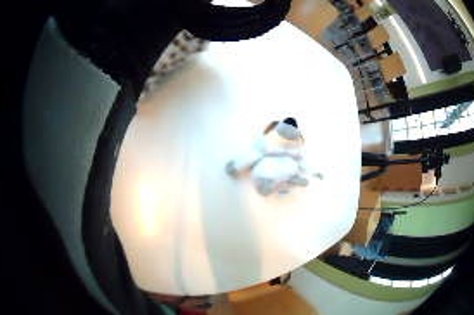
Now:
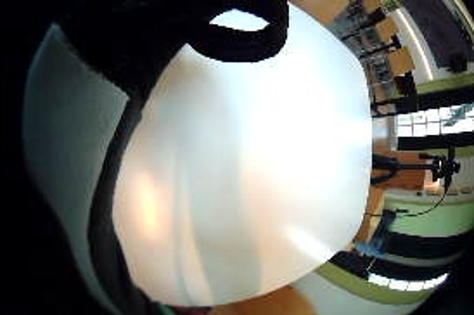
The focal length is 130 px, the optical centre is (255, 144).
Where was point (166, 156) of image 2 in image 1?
[178, 140]
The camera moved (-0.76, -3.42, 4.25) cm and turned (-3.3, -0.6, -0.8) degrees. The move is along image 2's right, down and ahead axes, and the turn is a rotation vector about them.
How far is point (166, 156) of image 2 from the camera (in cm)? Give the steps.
Same point in image 1: (178, 140)
Lens distortion: too large to triangulate
Depth: about 14.4 cm
